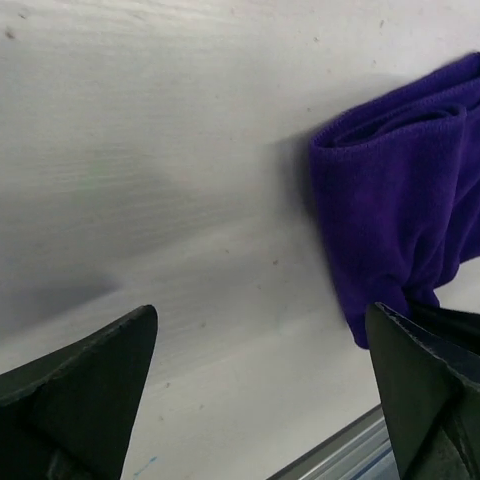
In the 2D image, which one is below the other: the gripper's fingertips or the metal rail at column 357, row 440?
The metal rail at column 357, row 440.
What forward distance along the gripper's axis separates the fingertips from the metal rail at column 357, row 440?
About 2.3 cm.
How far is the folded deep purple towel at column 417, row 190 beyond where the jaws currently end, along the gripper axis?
About 7.2 cm.
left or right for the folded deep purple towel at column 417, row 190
Right.
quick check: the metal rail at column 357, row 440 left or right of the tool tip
Right.
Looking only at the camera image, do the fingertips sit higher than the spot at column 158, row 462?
Yes.
